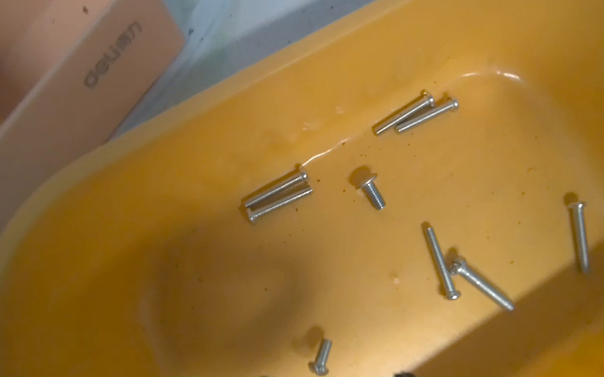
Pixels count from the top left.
### Tell me the distance from the camera to the spot at (127, 240). Give it in metres. Reply in plain English.
0.137 m, roughly.

### Distance of the spot at (563, 1) from the lens? Give it in metres. Reply in plain English.
The camera is 0.118 m from the spot at (563, 1).

### Find the distance between the spot at (213, 292) and the camera. Give it in metres. Reply in plain English.
The depth is 0.155 m.

### Depth to the spot at (133, 263), please. Give it in metres. Reply in plain English.
Looks like 0.147 m.

